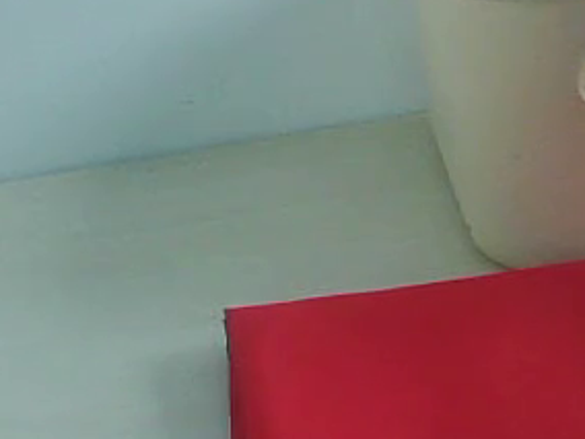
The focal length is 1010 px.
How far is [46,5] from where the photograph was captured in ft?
2.242

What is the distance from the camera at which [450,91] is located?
56.0 cm

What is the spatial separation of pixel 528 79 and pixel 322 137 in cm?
26.6

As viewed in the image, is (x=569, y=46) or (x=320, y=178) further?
(x=320, y=178)

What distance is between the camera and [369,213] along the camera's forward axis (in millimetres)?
618

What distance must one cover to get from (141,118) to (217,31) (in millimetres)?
83

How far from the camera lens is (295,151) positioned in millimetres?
711

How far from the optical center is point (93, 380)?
50.2cm

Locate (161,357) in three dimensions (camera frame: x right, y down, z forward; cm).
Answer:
(-6.7, 7.1, 51.3)

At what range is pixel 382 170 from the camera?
66.8 cm

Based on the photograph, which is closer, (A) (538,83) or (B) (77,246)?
(A) (538,83)

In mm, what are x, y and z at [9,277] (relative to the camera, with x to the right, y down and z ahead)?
(-171, 35, 605)

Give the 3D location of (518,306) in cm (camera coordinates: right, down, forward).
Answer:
(10.7, 4.1, 48.6)

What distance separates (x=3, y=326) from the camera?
1.826 feet

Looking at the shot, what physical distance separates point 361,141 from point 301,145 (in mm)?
42

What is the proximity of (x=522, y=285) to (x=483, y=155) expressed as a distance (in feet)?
0.231

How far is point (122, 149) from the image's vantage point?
73.8 centimetres

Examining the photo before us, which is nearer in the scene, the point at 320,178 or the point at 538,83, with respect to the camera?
the point at 538,83

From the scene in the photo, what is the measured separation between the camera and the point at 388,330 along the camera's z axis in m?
0.482

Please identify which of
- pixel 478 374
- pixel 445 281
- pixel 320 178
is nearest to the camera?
pixel 478 374

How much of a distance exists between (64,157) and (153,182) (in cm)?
8.2

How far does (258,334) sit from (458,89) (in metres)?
0.166

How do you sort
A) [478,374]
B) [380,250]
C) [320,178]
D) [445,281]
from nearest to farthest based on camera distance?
[478,374]
[445,281]
[380,250]
[320,178]
